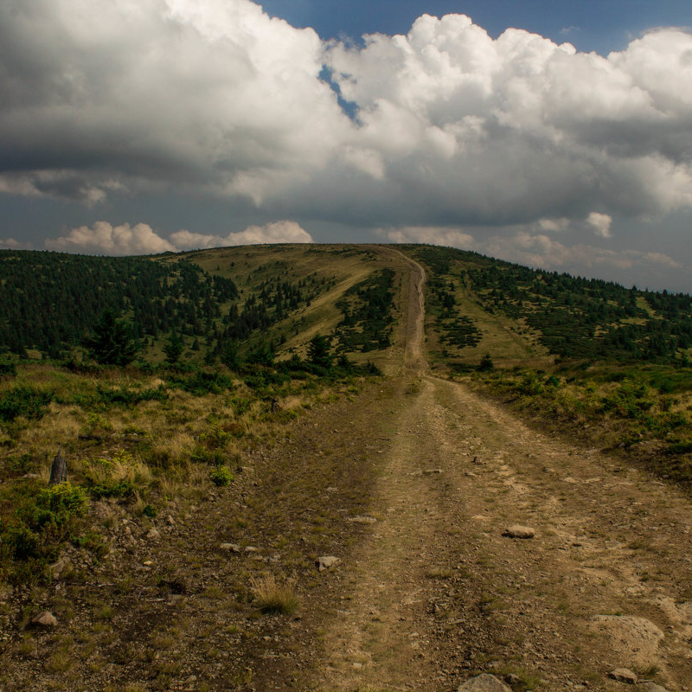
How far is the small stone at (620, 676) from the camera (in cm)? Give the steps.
Edges: (608, 673), (637, 679)
True size ≈ 33.0 cm
Apparent size = √((637 − 608)² + (679 − 673)²) = 30 px
Focal length ≈ 420 px
Depth = focal length × true size / apparent size = 420 × 33.0 / 30 = 462.0 cm
